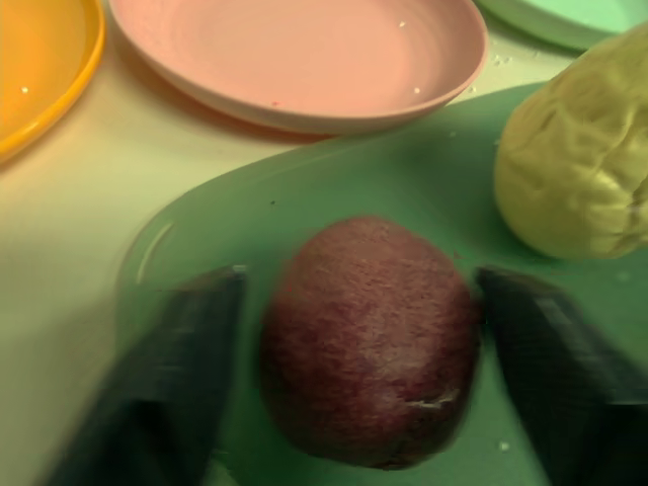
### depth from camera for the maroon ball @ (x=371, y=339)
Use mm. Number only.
79

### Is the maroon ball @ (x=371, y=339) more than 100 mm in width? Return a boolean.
false

